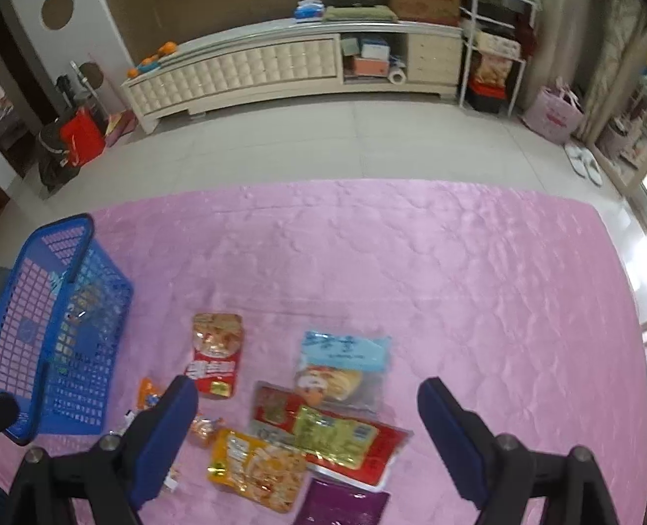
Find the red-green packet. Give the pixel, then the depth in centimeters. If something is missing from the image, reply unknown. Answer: (331,435), 23.1 cm
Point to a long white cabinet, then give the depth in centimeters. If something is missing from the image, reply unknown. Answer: (256,74), 123.9 cm
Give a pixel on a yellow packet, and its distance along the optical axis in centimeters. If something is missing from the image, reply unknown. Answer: (256,469), 22.5 cm
